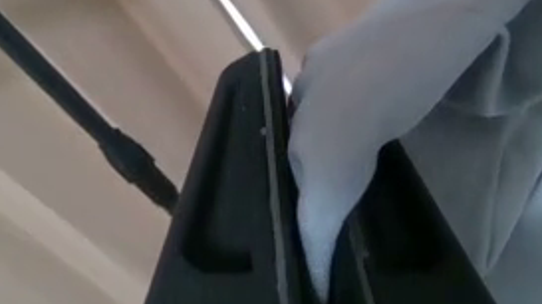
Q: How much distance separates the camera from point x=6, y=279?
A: Roughly 106.2 cm.
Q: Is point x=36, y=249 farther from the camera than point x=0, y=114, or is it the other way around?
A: Point x=36, y=249.
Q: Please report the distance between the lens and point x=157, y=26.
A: Roughly 85.2 cm.
